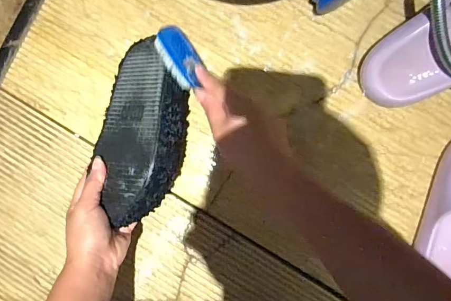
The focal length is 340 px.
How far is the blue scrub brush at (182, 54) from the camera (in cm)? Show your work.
Edges: (162, 28), (198, 88)
True size across the view ≈ 8.6 cm
Size in pixels = √((198 − 162)² + (88 − 28)²) = 70 px
Depth = focal length × true size ÷ size in pixels = 340 × 8.6 ÷ 70 = 41.8 cm
